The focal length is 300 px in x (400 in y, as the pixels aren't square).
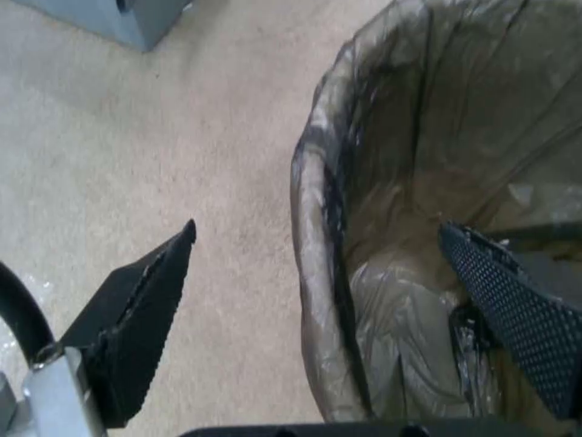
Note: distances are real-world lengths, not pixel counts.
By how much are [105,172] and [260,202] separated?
0.260 meters

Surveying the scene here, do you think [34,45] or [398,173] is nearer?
[398,173]

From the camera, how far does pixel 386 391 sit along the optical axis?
1.100 ft

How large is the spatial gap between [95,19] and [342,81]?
0.616 m

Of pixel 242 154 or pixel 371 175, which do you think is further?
pixel 242 154

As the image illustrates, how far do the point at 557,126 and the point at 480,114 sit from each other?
0.052 metres

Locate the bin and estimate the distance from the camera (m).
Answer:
[315,254], 0.119 m

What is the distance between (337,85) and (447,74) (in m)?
0.111

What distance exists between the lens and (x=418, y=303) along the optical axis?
368 mm

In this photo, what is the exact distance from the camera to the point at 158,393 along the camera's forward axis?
36.1 cm

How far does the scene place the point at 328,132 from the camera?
0.149 m

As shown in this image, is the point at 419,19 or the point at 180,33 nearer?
the point at 419,19

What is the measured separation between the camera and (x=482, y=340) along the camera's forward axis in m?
0.344

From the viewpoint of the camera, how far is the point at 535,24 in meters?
0.193

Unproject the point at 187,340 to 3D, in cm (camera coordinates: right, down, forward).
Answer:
(-13.7, 11.7, 38.6)

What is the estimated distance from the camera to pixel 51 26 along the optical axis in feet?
1.928

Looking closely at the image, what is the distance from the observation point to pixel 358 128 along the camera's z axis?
19.9 centimetres

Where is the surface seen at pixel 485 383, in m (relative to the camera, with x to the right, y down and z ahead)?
(0.217, 0.136, 0.329)
